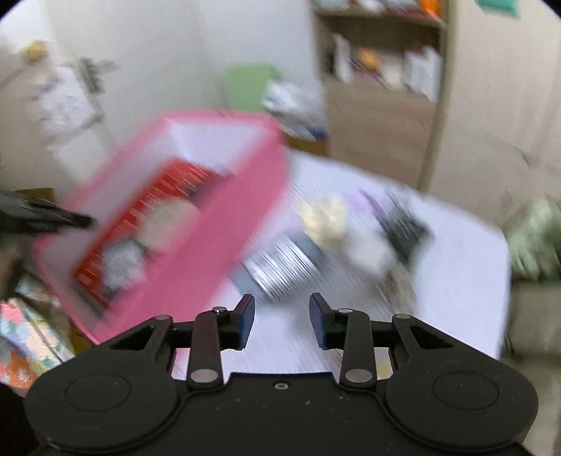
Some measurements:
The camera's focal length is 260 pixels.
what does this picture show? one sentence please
a black gripper hovers over a white table with a pink open-topped box of things on the left and several small blurry objects scattered beside it.
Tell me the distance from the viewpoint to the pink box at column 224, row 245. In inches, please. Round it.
about 10 inches
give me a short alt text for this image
blurry tabletop seen from a robot gripper
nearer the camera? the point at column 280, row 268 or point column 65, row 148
the point at column 280, row 268
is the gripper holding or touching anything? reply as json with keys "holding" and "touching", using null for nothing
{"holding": null, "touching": null}
